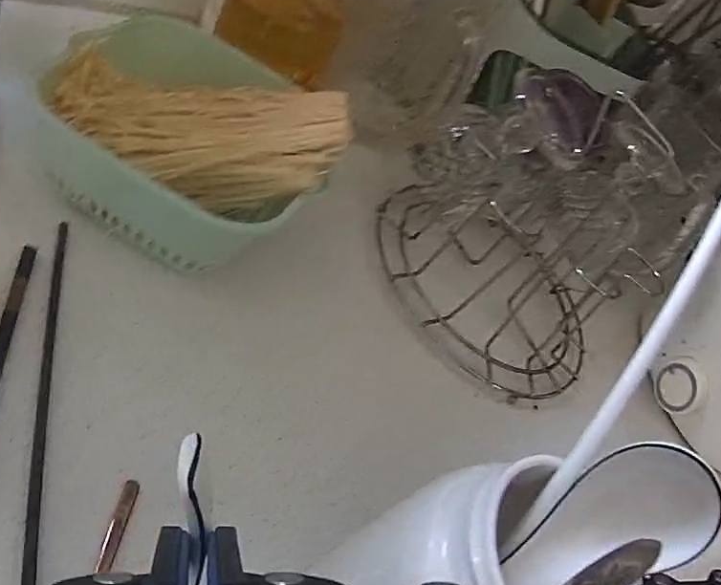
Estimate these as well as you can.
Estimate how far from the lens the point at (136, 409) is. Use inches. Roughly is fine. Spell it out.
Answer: twelve inches
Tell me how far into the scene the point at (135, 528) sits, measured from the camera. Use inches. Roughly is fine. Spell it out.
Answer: ten inches
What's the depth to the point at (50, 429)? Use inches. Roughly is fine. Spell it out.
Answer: eleven inches
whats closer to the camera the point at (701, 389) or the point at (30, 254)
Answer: the point at (30, 254)
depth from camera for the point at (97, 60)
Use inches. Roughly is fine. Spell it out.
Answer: thirteen inches
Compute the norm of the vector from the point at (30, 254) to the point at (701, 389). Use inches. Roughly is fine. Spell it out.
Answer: eighteen inches
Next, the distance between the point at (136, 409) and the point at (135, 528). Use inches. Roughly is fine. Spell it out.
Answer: two inches
